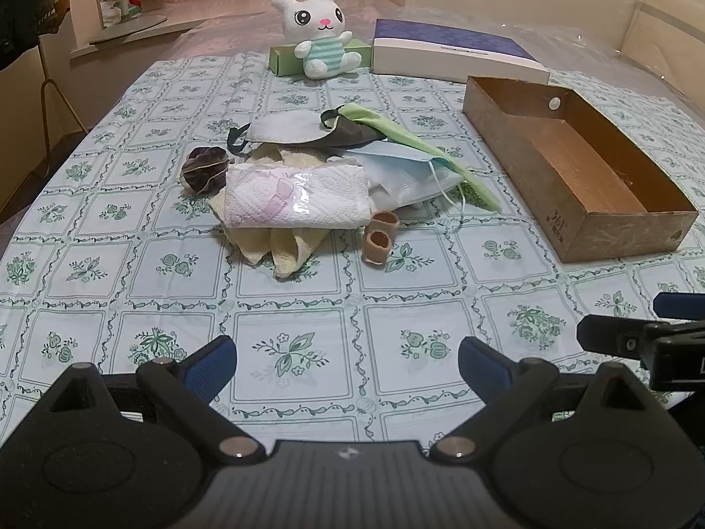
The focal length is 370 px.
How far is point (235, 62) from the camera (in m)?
0.691
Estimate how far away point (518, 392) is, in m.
0.075
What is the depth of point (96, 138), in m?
0.457
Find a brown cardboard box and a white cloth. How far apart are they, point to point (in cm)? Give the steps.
Brown cardboard box: pixel (599, 198), depth ≈ 40.6 cm
White cloth: pixel (328, 196), depth ≈ 30.3 cm
Gap across the image ≈ 34.8 cm
Depth gap = 40.6 - 30.3 = 10.3 cm
Total distance = √(gap across the image² + depth gap²) = √(34.8² + 10.3²) = 36.3 cm
